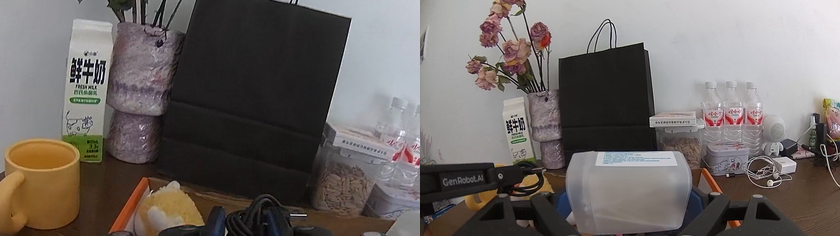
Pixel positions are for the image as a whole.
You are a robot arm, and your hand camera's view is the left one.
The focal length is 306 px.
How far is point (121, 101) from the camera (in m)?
0.473
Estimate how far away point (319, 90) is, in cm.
46.8
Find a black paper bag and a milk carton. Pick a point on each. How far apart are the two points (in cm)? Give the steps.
Black paper bag: at (253, 103), depth ≈ 48.6 cm
Milk carton: at (87, 92), depth ≈ 43.6 cm
Gap across the image ≈ 26.4 cm
Depth gap = 48.6 - 43.6 = 5.0 cm
Total distance = √(gap across the image² + depth gap²) = √(26.4² + 5.0²) = 26.9 cm
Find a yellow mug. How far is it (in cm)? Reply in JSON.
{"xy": [40, 190], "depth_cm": 26.4}
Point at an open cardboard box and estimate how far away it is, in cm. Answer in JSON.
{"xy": [134, 207], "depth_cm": 26.9}
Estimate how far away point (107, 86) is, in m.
0.453
